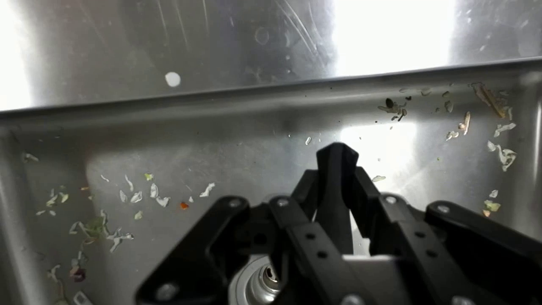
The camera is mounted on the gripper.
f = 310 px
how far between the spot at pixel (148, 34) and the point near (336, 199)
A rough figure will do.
289 millimetres
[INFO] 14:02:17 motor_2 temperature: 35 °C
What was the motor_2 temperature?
The motor_2 temperature was 35 °C.
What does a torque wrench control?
How tightly a fastener is turned
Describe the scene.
A shiny metal basin or tray is seen from above, with small scraps scattered over its bottom. A black gripper reaches in from the lower edge of the view, partly hiding a round metallic part. Bright light reflects off the metal.
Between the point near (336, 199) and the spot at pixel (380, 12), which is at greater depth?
the spot at pixel (380, 12)
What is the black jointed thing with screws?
A robot-style gripper
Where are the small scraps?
They are scattered on the bottom of the metal basin, on both sides of the gripper.
